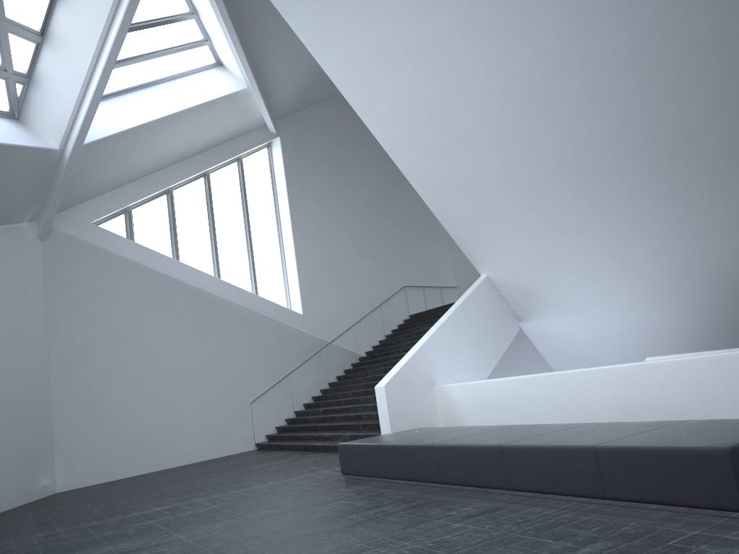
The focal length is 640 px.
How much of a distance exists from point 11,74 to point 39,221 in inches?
140

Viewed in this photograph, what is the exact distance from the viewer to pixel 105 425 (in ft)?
48.3

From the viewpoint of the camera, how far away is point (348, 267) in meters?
21.8

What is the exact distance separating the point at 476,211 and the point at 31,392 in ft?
33.6

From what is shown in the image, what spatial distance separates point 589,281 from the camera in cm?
1429

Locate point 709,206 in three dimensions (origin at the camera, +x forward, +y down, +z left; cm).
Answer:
(1017, -112, -539)

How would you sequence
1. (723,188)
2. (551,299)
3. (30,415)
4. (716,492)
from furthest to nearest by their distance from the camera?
(551,299) → (30,415) → (723,188) → (716,492)

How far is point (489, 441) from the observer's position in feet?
22.4

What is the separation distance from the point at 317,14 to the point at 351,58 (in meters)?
1.02

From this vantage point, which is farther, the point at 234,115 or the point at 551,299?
the point at 234,115

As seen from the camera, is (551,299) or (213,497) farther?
(551,299)

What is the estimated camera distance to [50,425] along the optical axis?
13.8m

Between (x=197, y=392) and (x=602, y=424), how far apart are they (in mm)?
12072

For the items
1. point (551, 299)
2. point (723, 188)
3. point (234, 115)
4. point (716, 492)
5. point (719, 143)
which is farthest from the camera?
point (234, 115)

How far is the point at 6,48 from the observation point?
1135cm

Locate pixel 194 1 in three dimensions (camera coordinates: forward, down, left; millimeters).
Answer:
(14625, -6308, 3999)

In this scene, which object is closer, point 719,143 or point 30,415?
point 719,143

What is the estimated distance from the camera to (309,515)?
719 cm

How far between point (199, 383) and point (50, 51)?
8.55 m

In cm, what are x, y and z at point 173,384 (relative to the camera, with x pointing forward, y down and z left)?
(1617, 273, 495)

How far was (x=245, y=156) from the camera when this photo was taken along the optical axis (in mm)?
20242

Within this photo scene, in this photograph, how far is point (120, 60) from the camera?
569 inches

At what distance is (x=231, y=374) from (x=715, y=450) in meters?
14.5
